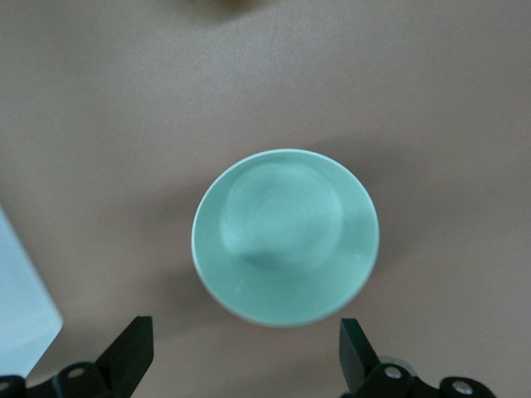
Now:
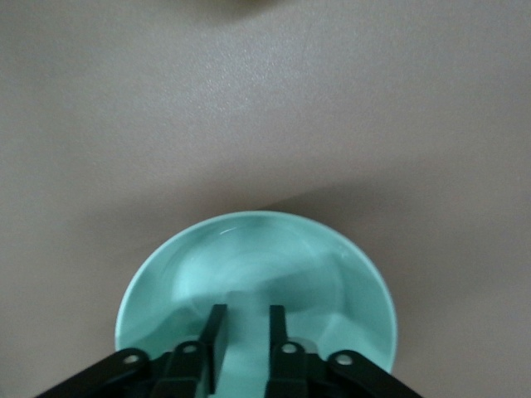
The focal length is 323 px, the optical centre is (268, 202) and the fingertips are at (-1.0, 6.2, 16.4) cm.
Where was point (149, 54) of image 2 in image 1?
[159, 48]
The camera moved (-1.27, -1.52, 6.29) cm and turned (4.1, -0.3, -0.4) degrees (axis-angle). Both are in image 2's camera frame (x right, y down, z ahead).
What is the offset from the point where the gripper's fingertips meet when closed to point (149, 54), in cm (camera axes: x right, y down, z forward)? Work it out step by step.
In image 1: (159, 48)
Lens distortion: small
Without the rotation = (159, 48) rotated by (-4.1, 0.3, 0.4) degrees = (165, 75)
Shift in y = 75 - 54 = 21 px
Pixels from centre = 75 - 202 = -127 px
Depth = (focal length * move down - pixels from centre * move ahead) / shift = (323 * (-1.52) - (-127) * 6.29) / 21 = (-490.96 - (-798.83)) / 21 = 307.87 / 21 = 14.7 cm
Right of the camera = (x - centre x) * depth / focal length = (149 - 268) * 14.7 / 323 = -5.4 cm
Down from the camera = (y - centre y) * depth / focal length = (54 - 202) * 14.7 / 323 = -6.7 cm
From the fingertips = (right, down, depth) - fingertips = (-5.4, -6.7, 14.7) - (-1.0, 6.2, 16.4) = (-4.4, -12.9, -1.7) cm
Between the fingers? no
